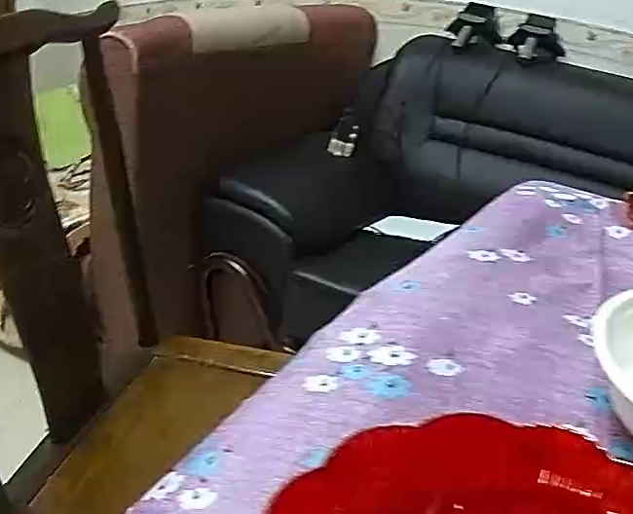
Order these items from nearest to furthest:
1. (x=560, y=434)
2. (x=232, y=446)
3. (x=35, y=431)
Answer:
(x=560, y=434)
(x=232, y=446)
(x=35, y=431)

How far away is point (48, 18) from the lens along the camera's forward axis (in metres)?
0.65

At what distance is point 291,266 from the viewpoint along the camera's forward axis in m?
1.35

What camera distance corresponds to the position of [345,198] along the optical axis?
1.50m

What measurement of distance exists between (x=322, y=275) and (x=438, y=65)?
75.0cm

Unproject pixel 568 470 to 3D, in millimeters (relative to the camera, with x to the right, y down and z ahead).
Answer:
(119, 101, 254)

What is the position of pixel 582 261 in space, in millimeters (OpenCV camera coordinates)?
(263, -3, 559)

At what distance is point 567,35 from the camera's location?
5.308 feet

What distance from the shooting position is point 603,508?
239mm

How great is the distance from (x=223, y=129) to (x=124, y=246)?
2.185 feet

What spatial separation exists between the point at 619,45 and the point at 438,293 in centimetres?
148.0

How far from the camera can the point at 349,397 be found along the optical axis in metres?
0.35

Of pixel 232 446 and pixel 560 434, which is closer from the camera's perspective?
pixel 560 434

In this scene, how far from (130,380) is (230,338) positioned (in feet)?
2.32

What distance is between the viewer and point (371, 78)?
175.9 centimetres

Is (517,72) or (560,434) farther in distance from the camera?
(517,72)

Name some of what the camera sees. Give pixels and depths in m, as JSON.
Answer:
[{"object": "black sofa", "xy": [574, 149], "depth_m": 1.459}, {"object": "purple flowered table", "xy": [437, 344], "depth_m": 0.399}, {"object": "wooden chair", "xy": [18, 305], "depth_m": 0.646}]

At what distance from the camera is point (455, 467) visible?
0.27 m
